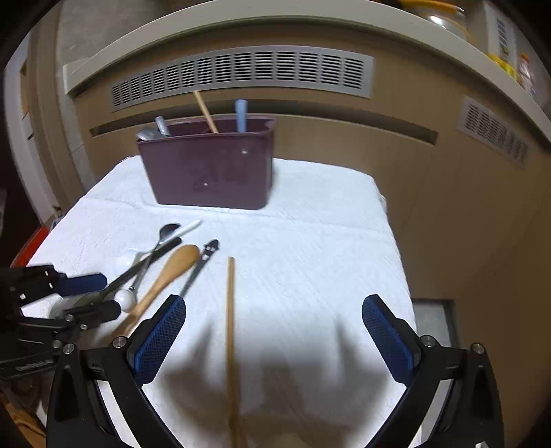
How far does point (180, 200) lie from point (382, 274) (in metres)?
0.278

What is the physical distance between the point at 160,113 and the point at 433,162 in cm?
59.3

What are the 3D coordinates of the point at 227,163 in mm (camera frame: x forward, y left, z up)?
(237, 55, 83)

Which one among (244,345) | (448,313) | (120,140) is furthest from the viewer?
(448,313)

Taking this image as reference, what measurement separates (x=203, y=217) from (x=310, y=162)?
0.229 meters

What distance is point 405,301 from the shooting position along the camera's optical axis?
177 millimetres

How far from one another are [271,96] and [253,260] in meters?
0.287

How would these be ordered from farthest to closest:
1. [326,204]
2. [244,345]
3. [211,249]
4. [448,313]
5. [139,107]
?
[448,313], [139,107], [326,204], [211,249], [244,345]

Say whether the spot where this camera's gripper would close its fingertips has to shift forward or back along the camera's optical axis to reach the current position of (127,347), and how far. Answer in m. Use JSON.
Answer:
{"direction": "back", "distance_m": 0.069}

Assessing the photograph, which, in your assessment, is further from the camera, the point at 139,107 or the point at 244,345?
the point at 139,107

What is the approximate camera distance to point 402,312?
0.169 m

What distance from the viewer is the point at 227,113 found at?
0.364m

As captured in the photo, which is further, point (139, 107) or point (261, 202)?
point (139, 107)

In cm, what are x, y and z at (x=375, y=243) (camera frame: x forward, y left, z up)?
(23.6, -12.2, -1.1)

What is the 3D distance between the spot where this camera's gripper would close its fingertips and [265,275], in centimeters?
7.7

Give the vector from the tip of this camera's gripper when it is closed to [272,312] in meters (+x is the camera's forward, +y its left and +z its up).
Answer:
(0.047, 0.002, -0.032)

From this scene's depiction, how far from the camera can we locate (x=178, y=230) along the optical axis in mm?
248

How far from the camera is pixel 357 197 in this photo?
12.10 inches

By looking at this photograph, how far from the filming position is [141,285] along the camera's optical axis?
18.9 centimetres

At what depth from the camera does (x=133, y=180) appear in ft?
1.156

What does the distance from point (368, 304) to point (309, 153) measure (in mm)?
339

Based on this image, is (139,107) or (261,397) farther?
(139,107)

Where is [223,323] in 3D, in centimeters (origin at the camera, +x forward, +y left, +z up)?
(16.7, 4.3, -7.7)

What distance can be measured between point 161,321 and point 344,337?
14.2 centimetres

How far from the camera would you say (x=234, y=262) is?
0.709 feet

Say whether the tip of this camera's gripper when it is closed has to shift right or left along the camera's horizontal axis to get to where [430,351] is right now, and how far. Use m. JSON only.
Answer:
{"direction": "right", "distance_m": 0.058}

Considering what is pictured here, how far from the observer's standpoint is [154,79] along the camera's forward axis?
0.304 meters
